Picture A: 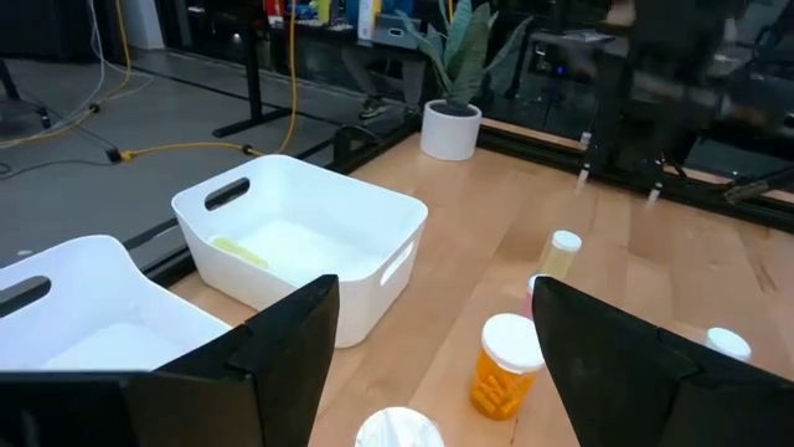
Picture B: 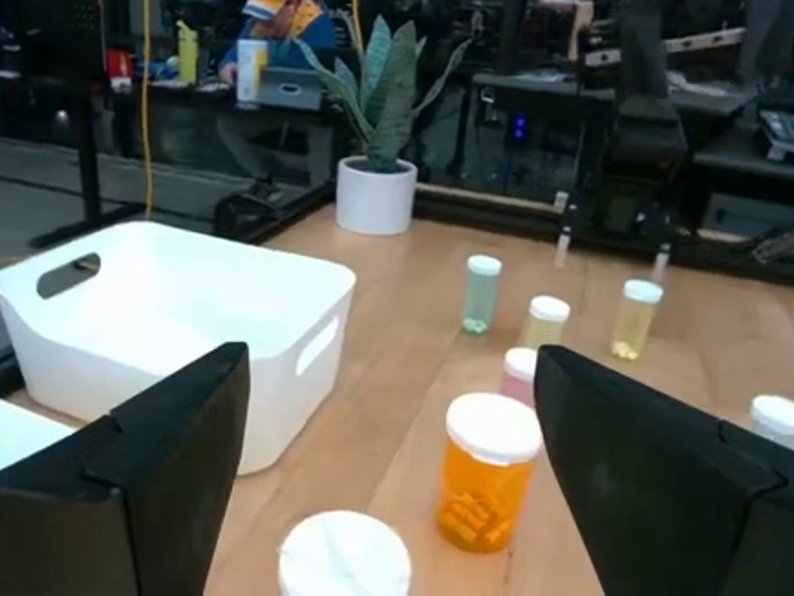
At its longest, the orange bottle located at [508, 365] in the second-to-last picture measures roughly 3 inches.
